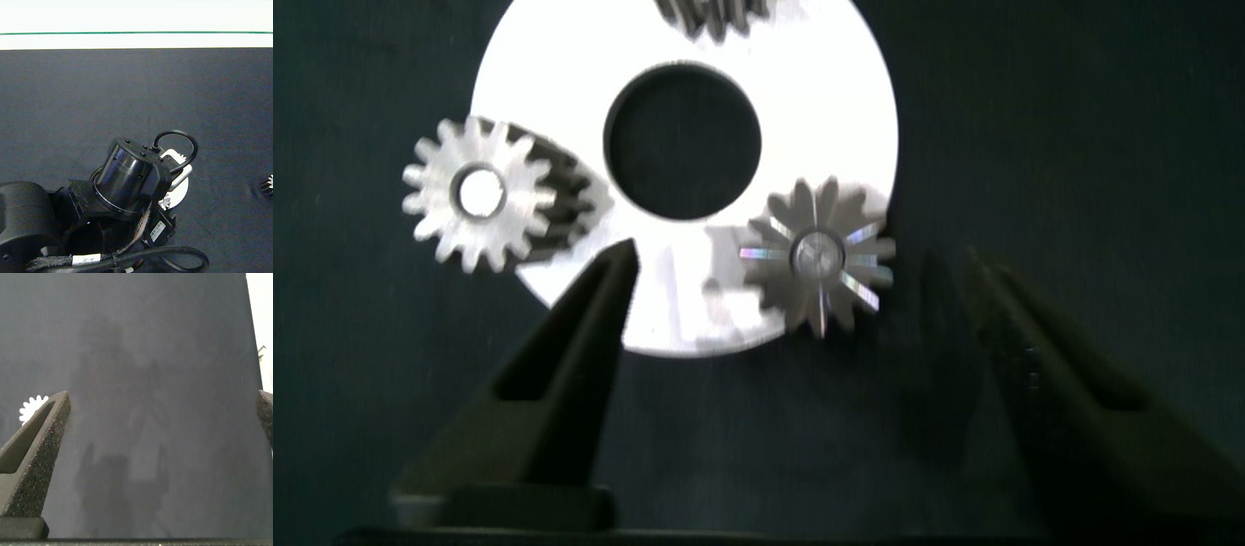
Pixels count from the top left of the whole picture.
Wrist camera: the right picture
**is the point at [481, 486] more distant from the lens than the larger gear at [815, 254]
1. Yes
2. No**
2

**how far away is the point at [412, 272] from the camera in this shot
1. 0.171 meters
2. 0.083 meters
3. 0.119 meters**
1

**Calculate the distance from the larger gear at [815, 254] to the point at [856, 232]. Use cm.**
1.3 centimeters.

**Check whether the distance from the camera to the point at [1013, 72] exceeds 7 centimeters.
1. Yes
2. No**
1

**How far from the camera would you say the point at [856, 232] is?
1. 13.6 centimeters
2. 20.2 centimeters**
1

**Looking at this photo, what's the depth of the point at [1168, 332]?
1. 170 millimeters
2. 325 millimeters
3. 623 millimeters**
1

